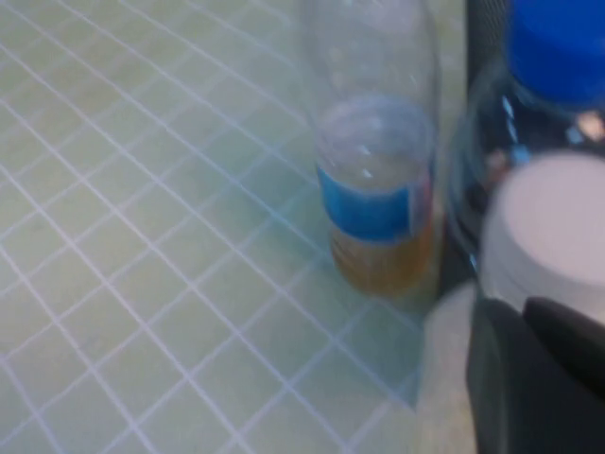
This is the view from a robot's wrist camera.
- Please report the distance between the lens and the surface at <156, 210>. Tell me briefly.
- Close to 18.9 inches.
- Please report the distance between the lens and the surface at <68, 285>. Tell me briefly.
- Close to 17.8 inches.
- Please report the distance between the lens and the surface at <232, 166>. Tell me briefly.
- Close to 19.3 inches.
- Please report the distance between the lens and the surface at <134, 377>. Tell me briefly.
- Close to 15.7 inches.
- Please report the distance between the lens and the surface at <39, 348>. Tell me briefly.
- Close to 16.7 inches.
